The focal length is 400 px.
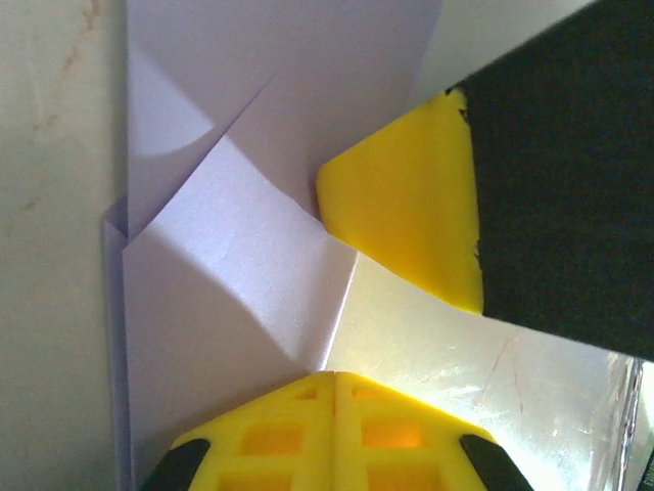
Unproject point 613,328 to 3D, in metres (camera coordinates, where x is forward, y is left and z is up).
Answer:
(0.054, -0.039, -0.011)

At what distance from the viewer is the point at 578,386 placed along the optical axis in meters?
0.21

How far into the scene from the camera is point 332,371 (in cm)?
9.0

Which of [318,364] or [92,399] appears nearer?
[92,399]

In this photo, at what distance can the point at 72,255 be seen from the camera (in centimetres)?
6.1

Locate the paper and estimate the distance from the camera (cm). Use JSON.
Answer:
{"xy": [226, 277], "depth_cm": 7.7}

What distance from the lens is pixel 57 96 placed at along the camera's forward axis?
2.27 inches

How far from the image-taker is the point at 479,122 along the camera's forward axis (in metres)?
0.06

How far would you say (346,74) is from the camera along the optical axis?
0.09 meters

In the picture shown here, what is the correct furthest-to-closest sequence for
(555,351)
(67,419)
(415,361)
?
(555,351) → (415,361) → (67,419)

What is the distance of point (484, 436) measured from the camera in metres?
0.06

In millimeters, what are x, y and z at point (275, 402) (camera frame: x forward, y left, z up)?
(76, 10, -30)

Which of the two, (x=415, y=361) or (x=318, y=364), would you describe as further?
(x=415, y=361)

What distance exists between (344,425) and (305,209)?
0.144ft

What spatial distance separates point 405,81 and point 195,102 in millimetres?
58

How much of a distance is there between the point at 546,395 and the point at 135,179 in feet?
0.64

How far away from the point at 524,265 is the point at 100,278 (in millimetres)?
65

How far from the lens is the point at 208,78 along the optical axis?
72 mm
